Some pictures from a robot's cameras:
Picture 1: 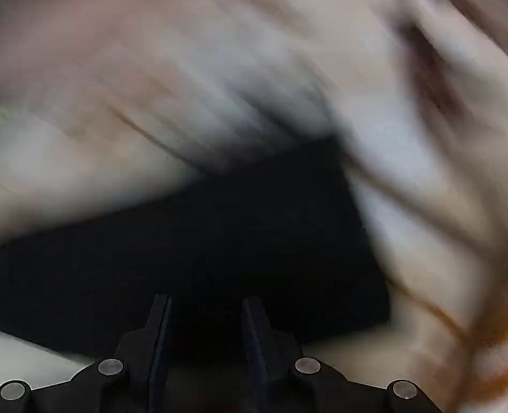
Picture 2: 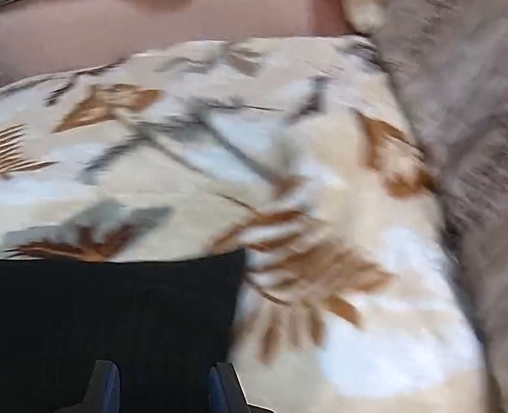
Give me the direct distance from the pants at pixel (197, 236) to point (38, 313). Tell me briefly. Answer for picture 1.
10.9 cm
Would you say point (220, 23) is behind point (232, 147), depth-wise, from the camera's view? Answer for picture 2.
Yes
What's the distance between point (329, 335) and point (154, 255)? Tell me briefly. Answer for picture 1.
approx 9.5 cm
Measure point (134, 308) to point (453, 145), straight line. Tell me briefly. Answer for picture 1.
That's roughly 16.2 cm.
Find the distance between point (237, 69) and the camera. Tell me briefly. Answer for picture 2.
Estimated at 54.0 cm.
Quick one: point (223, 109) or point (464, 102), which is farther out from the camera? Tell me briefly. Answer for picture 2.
The farther one is point (223, 109).
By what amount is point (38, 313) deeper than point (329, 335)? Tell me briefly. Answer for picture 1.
I'd say 3.8 cm.
